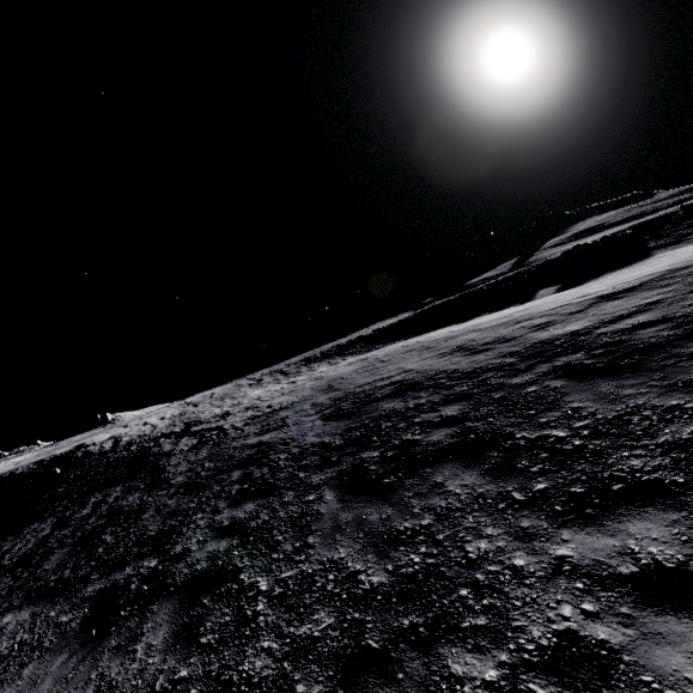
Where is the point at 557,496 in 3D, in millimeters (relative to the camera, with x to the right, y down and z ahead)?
(2139, 1532, 3884)

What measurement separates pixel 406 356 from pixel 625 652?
494 inches

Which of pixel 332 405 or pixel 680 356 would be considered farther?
pixel 332 405

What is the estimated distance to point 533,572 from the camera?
3166 millimetres

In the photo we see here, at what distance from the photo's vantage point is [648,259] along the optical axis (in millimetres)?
19991

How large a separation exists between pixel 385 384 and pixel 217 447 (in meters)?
5.75

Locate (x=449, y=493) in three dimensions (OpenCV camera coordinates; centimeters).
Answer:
(127, 183, 472)

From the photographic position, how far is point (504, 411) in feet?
20.3

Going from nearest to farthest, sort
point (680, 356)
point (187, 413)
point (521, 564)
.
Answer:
point (521, 564)
point (680, 356)
point (187, 413)

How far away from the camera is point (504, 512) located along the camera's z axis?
3990mm

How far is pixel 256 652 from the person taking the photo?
12.0 ft

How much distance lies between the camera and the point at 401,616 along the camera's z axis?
3.32m

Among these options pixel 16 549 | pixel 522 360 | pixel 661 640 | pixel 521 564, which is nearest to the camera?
pixel 661 640

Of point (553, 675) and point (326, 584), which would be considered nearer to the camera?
point (553, 675)

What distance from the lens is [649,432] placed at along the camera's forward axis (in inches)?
165

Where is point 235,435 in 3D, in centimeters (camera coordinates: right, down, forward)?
(-375, 301, 1288)

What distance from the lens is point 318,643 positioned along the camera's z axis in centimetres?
345

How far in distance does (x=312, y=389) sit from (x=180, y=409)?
13.3 meters

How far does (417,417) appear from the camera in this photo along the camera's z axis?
296 inches

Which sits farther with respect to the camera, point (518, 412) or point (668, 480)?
point (518, 412)

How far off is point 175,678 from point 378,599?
2.20 m

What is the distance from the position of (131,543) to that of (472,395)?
289 inches

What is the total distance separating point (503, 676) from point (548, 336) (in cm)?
769
